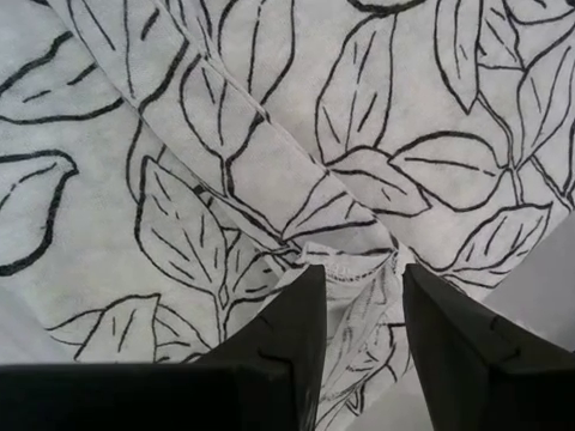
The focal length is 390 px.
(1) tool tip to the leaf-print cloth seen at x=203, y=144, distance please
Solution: Around 6.6 cm.
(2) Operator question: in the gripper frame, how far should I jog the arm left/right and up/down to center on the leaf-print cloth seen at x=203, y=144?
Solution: Left: 5.0 cm, up: 3.4 cm.
